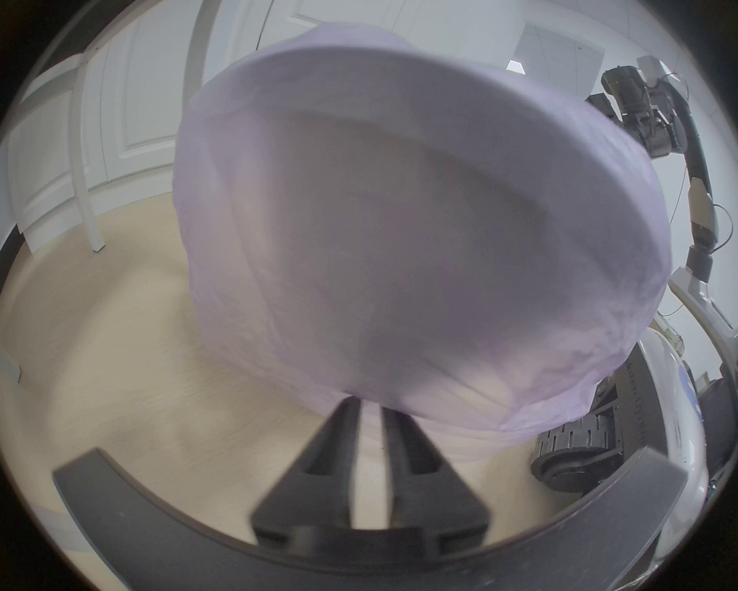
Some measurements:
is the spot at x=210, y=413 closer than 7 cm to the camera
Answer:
no
